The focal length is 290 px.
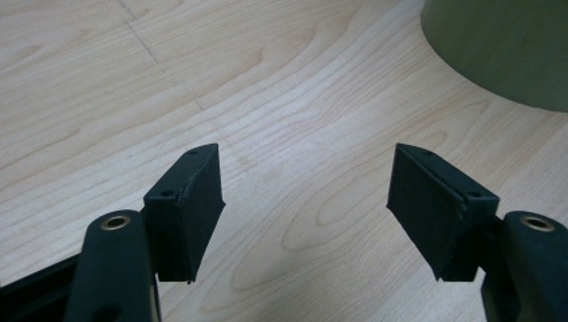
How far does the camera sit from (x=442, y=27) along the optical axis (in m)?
0.21

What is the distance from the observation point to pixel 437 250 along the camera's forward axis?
78 millimetres

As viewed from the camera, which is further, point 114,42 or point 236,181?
point 114,42

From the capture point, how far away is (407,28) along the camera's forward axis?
0.783 ft

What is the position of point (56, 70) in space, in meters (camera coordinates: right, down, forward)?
(-0.154, -0.061, 0.196)

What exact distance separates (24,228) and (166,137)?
0.261 ft

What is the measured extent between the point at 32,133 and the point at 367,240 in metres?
0.20

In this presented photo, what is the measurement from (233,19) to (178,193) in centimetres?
20.5

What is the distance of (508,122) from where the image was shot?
0.621 ft

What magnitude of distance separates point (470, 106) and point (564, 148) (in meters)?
0.06

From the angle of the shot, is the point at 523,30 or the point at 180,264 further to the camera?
the point at 523,30

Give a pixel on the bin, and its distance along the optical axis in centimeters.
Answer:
[503, 46], 17.9 centimeters

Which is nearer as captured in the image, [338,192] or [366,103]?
[338,192]

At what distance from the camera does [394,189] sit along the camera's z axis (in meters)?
0.10

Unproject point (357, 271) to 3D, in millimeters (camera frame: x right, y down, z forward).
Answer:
(35, 52, 136)

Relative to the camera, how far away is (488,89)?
0.20 metres

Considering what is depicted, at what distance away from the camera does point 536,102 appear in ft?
0.64

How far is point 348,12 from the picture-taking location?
0.25 m
